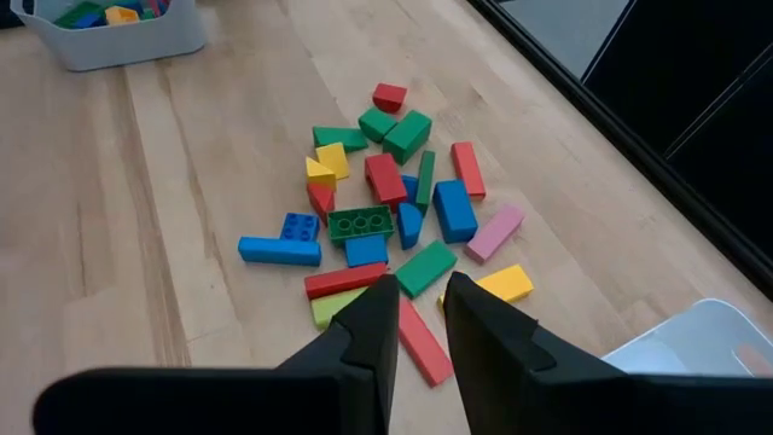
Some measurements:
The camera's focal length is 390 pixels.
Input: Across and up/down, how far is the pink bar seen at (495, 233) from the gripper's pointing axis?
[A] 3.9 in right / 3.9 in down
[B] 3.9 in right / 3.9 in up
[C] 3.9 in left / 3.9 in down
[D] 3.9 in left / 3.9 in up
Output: A
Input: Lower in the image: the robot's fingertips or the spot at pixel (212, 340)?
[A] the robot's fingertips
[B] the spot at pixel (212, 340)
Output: B
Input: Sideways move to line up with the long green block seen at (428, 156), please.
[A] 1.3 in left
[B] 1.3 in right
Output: B
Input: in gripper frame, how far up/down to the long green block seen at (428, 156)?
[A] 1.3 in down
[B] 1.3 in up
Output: A
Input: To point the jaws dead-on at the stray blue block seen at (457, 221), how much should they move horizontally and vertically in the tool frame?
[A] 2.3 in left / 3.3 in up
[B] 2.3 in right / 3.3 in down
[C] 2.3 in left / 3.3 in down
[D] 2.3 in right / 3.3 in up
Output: B
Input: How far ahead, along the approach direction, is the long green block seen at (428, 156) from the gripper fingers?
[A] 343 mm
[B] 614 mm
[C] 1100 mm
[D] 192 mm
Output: A
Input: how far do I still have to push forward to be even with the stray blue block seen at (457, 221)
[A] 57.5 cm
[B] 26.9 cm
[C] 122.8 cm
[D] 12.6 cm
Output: B
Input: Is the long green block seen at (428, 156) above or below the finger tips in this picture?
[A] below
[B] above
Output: B
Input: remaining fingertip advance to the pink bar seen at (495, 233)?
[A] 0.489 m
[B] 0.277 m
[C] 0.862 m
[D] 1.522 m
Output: B
